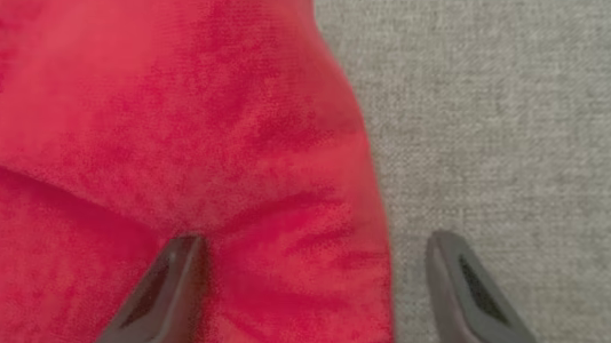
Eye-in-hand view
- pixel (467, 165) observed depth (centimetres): 10.8
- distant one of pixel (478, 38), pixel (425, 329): pixel (478, 38)
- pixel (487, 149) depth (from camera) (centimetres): 10.9
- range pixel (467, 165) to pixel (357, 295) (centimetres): 3.5
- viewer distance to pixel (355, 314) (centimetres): 9.3
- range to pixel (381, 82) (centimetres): 12.5
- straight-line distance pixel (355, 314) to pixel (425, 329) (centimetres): 1.2
